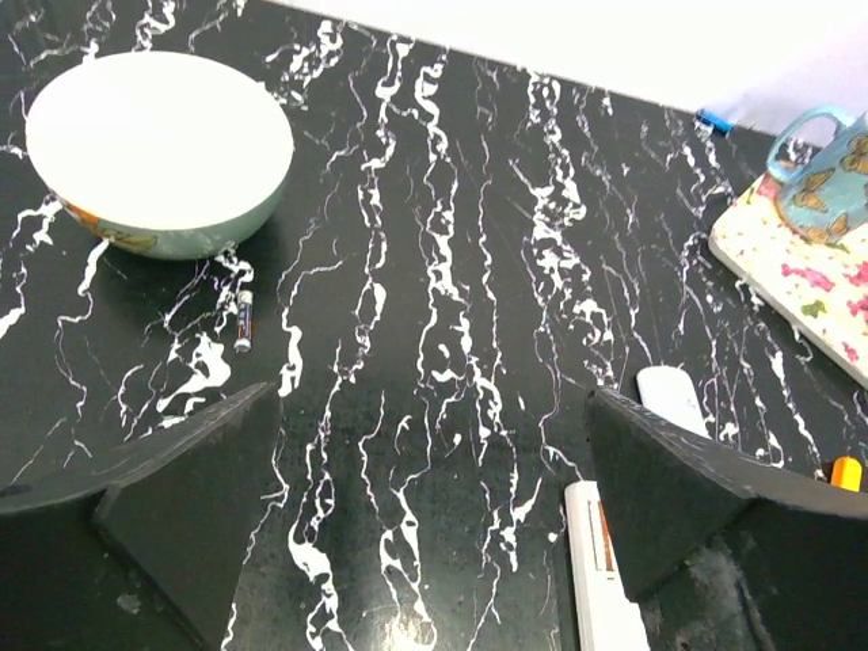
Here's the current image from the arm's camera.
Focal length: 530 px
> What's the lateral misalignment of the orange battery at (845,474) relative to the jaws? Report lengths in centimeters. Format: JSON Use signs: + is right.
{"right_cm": 33.3}
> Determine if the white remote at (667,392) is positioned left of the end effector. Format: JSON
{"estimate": false}
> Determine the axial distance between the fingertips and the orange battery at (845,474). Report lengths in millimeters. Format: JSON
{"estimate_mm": 106}
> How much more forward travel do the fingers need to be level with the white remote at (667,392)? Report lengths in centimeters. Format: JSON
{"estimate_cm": 14.8}
